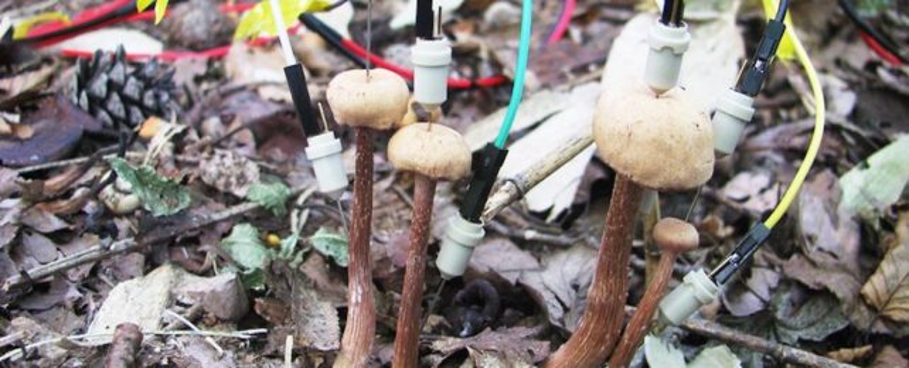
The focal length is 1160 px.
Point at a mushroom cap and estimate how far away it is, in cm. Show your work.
Position in the image: (654, 138)
Edges: (596, 108), (712, 167)
Apparent span = √((712 - 596)² + (167 - 108)²) = 130 px
True span ≈ 2.3 cm
Depth = focal length × true span / apparent span = 1160 × 2.3 / 130 = 20.5 cm
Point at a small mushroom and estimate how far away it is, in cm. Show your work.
Position in the image: (368, 98)
Edges: (326, 95), (407, 101)
Apparent span = √((407 - 326)² + (101 - 95)²) = 81 px
True span ≈ 1.5 cm
Depth = focal length × true span / apparent span = 1160 × 1.5 / 81 = 21.5 cm
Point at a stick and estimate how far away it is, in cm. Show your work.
Position in the image: (533, 177)
Edges: (483, 213), (591, 136)
Apparent span = √((591 - 483)² + (213 - 136)²) = 133 px
True span ≈ 2.9 cm
Depth = focal length × true span / apparent span = 1160 × 2.9 / 133 = 25.3 cm
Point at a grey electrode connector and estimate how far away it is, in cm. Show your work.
Position in the image: (666, 55)
Edges: (657, 94), (671, 27)
Apparent span = √((671 - 657)² + (94 - 27)²) = 68 px
True span ≈ 1.2 cm
Depth = focal length × true span / apparent span = 1160 × 1.2 / 68 = 20.5 cm
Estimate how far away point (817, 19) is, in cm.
43.5
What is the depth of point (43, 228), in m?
0.27
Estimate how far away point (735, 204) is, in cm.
31.8
